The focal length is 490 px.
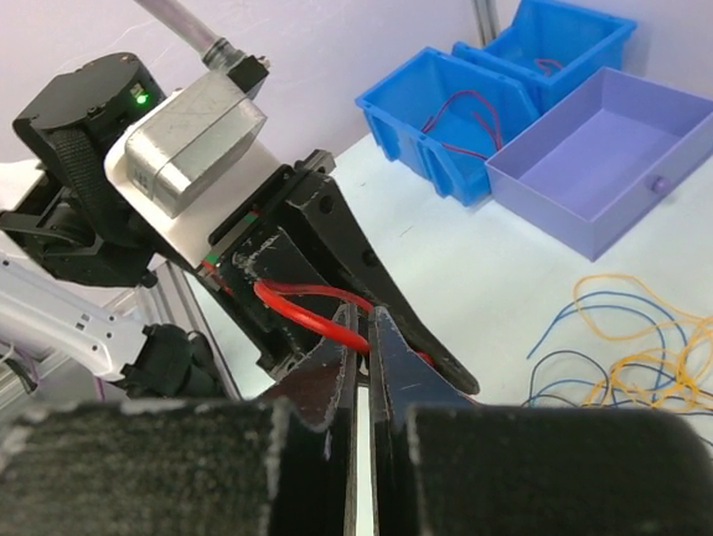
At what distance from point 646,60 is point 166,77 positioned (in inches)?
26.98

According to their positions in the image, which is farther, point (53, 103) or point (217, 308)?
point (217, 308)

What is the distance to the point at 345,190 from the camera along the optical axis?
2.612ft

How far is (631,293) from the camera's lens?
0.515m

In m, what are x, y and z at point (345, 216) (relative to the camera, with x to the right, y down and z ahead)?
(-0.005, -0.022, 0.209)

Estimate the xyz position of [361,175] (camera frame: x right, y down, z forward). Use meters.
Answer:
(0.009, -0.154, 0.806)

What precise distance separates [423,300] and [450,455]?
0.586 m

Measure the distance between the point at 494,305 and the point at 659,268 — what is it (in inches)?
7.17

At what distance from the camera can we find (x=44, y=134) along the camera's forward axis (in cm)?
21.4

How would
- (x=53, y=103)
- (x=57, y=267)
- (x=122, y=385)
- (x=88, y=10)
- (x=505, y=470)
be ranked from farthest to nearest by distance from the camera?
(x=88, y=10)
(x=122, y=385)
(x=57, y=267)
(x=53, y=103)
(x=505, y=470)

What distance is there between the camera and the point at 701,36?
582 mm

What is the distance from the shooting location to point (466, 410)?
0.112ft

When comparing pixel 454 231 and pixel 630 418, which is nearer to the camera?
pixel 630 418

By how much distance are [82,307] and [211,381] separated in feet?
0.626

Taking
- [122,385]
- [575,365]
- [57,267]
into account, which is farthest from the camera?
[122,385]

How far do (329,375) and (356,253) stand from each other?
125 millimetres

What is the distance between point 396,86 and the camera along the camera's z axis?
748 millimetres

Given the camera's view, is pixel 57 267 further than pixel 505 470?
Yes

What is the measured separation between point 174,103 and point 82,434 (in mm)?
144

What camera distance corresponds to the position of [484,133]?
0.750 metres

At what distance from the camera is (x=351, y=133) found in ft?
2.949

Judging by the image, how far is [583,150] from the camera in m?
0.650

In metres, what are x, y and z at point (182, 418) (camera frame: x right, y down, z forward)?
(-0.012, 0.011, 0.034)
